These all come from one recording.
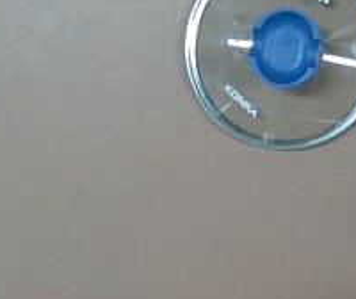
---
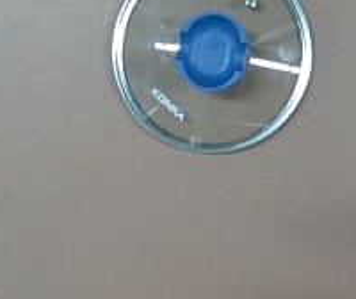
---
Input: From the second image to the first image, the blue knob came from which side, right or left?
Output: Left
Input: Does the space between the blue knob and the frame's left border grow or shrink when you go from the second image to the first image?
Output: Grow
